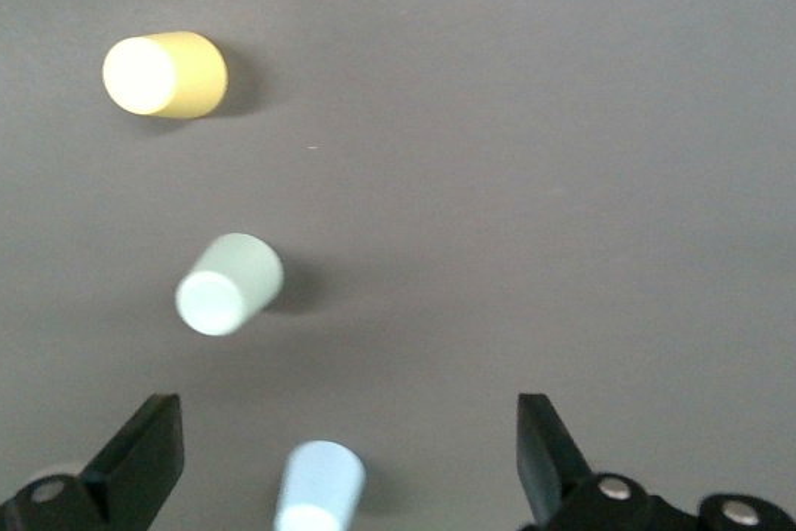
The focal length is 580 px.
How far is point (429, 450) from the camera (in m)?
0.57
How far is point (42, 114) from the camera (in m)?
0.52
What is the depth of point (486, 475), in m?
0.57
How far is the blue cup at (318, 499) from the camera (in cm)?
53.6
